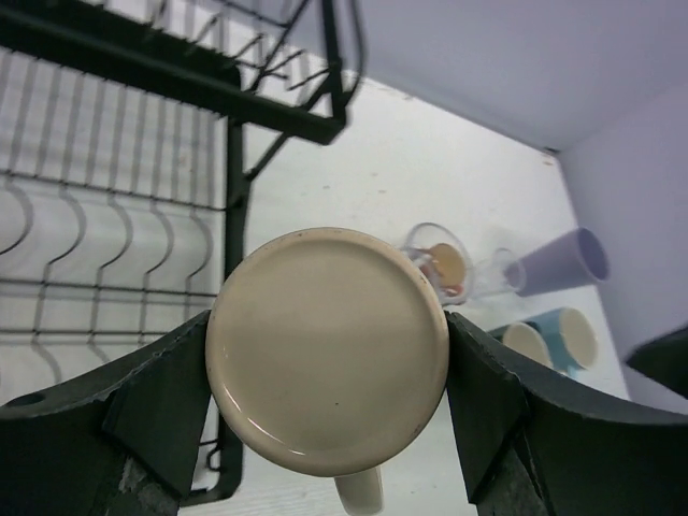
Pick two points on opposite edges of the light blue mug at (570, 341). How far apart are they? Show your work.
Actual span: about 8.1 cm
Edges: (551, 312), (587, 368)
Span in the image = sqrt((587 - 551)^2 + (368 - 312)^2) = 67 px
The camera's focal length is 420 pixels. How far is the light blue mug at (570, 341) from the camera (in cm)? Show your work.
Depth = focal length * actual span / span in the image = 420 * 8.1 / 67 = 50.8 cm
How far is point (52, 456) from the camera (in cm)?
6.5
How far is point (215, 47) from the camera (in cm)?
50.8
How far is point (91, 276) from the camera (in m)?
0.338
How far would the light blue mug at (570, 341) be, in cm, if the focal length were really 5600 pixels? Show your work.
Depth = focal length * actual span / span in the image = 5600 * 8.1 / 67 = 677.0 cm
